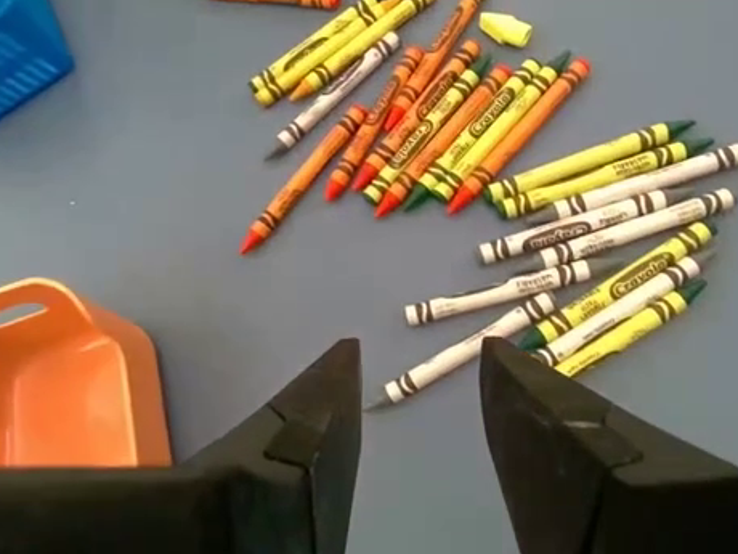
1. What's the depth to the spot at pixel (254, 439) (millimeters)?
That's 66 mm.
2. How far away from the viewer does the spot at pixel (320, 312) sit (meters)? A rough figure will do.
Approximately 0.24 m.
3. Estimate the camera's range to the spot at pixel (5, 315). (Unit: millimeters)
237 mm or so.
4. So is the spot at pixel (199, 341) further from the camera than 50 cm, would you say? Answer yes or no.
No
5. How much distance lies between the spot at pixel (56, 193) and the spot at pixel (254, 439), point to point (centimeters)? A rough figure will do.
29 cm
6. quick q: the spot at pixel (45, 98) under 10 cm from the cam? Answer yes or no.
No
